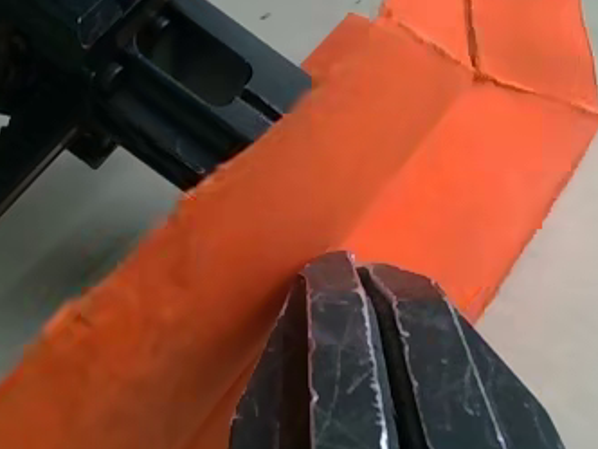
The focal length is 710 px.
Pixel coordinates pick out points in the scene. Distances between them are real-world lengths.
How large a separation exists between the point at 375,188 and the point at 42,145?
0.202 feet

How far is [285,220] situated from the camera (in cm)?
11.1

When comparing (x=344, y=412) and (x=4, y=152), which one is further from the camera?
(x=4, y=152)

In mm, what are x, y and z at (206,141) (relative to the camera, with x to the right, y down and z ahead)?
(-17, -15, 129)

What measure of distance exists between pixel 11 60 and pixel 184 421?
0.235 feet

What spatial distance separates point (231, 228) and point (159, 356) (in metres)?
0.022

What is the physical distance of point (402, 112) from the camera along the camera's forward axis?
12.7cm

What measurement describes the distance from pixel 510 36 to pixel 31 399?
0.360 feet

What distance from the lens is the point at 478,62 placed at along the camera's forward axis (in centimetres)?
13.5

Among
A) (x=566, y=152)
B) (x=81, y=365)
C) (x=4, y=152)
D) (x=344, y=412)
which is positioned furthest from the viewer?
(x=566, y=152)

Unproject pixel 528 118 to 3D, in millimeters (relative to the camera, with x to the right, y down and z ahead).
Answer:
(50, -23, 150)

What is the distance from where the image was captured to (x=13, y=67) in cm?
12.7

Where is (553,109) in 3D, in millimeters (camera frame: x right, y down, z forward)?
(57, -26, 156)

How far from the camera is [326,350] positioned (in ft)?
0.227

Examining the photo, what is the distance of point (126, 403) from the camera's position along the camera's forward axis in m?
0.097

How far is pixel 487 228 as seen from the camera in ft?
0.461

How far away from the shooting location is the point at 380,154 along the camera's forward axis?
0.400 ft

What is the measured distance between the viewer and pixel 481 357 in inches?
2.86

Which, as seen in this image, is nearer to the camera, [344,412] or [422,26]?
[344,412]

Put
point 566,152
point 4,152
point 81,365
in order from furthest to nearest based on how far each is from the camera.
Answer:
point 566,152
point 4,152
point 81,365

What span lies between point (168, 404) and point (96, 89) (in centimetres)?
5.9

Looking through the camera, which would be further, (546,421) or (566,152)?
(566,152)
